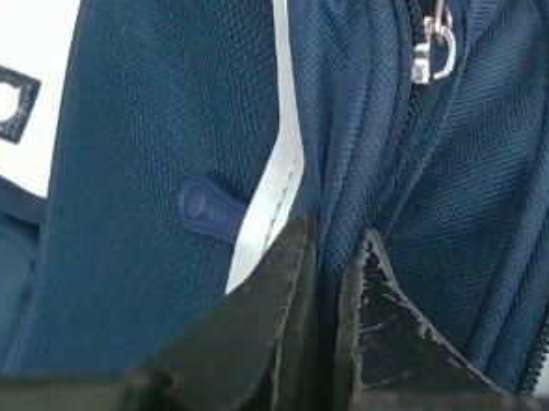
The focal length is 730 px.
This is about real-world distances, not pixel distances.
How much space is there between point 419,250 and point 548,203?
0.027 m

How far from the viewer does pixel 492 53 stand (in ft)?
0.466

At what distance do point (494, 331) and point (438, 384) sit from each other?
74 mm

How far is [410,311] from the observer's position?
9.8 centimetres

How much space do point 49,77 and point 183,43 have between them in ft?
0.315

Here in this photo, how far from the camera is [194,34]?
0.184 meters

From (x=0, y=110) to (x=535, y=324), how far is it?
0.207 meters

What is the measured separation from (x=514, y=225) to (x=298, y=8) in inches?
2.52

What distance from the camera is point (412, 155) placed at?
13.5 centimetres

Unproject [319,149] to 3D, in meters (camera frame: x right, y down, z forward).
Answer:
(0.009, -0.011, 0.144)

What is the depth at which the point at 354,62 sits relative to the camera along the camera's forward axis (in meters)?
0.140

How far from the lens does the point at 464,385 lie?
0.074m

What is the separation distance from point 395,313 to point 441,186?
51 mm

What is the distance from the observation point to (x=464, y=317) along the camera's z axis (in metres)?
0.146

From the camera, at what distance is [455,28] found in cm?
13.8

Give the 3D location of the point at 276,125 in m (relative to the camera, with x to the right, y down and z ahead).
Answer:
(0.001, -0.018, 0.166)

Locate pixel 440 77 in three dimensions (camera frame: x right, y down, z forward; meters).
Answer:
(0.032, -0.025, 0.135)

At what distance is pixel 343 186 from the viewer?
0.132 meters
